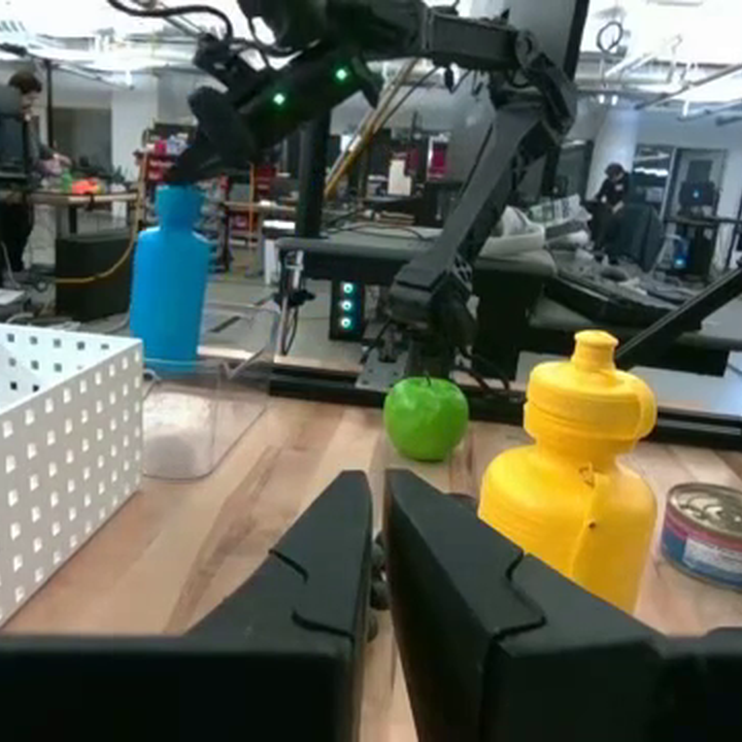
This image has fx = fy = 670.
### need width of the green apple @ x=423, y=402
Options: 7.6 centimeters | 10.7 centimeters | 20.9 centimeters | 15.0 centimeters
7.6 centimeters

### How far off is the blue-and-red labelled metal can @ x=730, y=536 from whoever took this picture?
Options: 93.7 centimeters | 44.5 centimeters
44.5 centimeters

### Which of the green apple @ x=423, y=402 and the yellow bottle @ x=565, y=501 is at the greater distance from the camera?
Options: the green apple | the yellow bottle
the green apple

